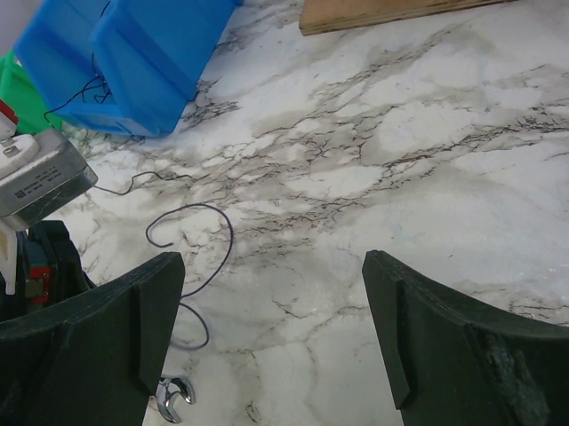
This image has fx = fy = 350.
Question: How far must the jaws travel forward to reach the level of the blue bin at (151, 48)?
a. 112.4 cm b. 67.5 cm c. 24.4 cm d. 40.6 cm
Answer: c.

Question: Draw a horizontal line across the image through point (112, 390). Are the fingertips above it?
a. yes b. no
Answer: a.

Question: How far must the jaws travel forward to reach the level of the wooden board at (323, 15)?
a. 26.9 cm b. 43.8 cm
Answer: a.

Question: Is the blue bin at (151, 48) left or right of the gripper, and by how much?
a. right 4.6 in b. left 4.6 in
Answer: b.

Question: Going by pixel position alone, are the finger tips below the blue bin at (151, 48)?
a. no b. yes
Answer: b.

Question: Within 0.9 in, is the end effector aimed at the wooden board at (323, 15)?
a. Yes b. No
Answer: b.

